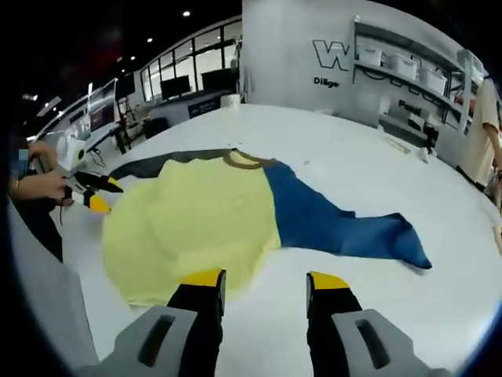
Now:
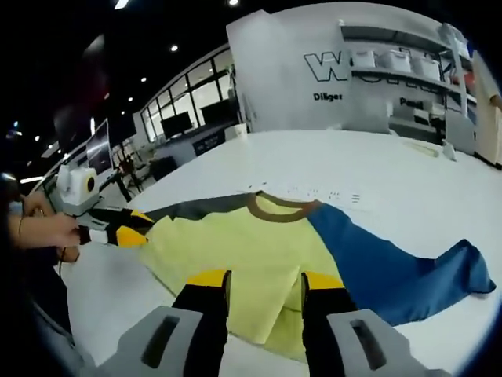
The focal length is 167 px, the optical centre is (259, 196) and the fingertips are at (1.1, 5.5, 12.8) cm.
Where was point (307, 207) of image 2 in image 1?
[265, 162]
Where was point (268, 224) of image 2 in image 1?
[234, 169]
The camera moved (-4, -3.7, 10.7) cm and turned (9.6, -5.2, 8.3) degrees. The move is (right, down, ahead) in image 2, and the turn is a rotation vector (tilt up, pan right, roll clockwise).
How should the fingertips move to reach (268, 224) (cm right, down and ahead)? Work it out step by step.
Match in image 1: (234, 169)
Lens distortion: small
Without the rotation = (234, 169) rotated by (-9.6, 5.2, -8.3) degrees = (248, 200)
Parallax in y = 200 − 224 = -24 px
Pixels from centre = 200 − 196 = 4 px
Depth = (focal length × move down − pixels from centre × move ahead) ÷ parallax = (167 × (-3.7) − 4 × 10.7) ÷ (-24) = (-617.9 − 42.8) ÷ (-24) = -660.7 ÷ (-24) = 27.5 cm
Right of the camera = (x − centre x) × depth ÷ focal length = (268 − 259) × 27.5 ÷ 167 = 1.5 cm
Down from the camera = (y − centre y) × depth ÷ focal length = (224 − 196) × 27.5 ÷ 167 = 4.6 cm
Offset = (right, down, depth) − fingertips = (1.5, 4.6, 27.5) − (1.1, 5.5, 12.8) = (0.4, -0.9, 14.7) cm
Would closing now pinch that exact spot? no
